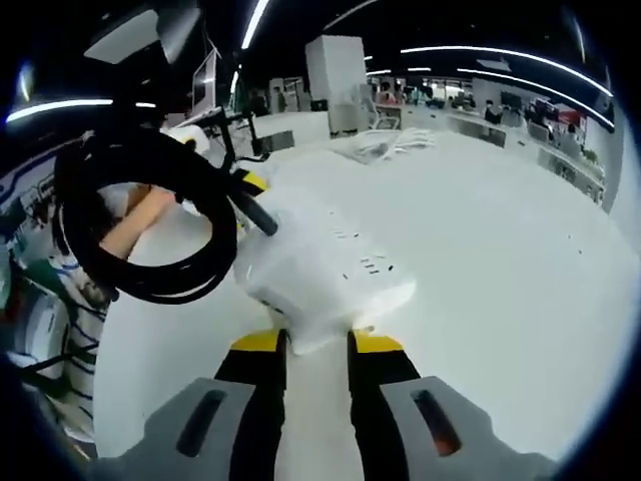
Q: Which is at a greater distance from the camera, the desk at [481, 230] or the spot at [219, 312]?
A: The desk at [481, 230]
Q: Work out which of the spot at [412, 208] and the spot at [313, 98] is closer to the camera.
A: The spot at [412, 208]
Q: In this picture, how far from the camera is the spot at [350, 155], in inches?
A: Roughly 17.9 inches
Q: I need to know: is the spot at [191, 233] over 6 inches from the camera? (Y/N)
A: Y
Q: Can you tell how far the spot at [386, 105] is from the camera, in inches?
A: Roughly 102.2 inches
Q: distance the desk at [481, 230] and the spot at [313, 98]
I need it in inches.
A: Roughly 195.9 inches
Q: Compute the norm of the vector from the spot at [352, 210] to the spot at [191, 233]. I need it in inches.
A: Roughly 9.0 inches
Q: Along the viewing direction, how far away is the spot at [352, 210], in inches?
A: Roughly 10.4 inches
